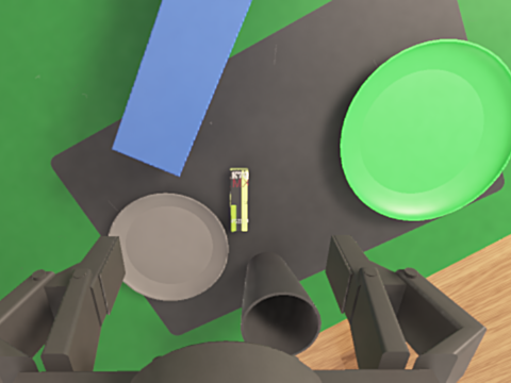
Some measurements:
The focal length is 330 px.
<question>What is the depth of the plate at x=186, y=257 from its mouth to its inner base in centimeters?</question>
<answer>0.8cm</answer>
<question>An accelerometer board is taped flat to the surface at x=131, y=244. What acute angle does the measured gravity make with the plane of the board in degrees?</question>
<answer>90 degrees</answer>
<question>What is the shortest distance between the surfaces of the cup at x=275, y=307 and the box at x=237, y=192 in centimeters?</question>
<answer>3.3cm</answer>
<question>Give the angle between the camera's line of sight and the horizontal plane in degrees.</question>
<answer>71 degrees</answer>
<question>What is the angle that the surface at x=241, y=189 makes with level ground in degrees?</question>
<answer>1 degree</answer>
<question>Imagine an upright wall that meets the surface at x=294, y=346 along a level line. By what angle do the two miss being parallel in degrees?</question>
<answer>7 degrees</answer>
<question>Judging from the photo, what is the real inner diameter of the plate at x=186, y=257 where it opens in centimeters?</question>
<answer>12.8cm</answer>
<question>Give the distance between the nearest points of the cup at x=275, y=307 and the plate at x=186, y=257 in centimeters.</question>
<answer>2.4cm</answer>
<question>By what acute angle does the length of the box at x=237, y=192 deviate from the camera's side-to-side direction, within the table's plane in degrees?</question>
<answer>89 degrees</answer>
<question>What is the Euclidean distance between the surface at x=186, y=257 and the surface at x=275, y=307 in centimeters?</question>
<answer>11.0cm</answer>
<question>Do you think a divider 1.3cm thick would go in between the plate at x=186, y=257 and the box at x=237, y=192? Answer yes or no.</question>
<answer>No</answer>
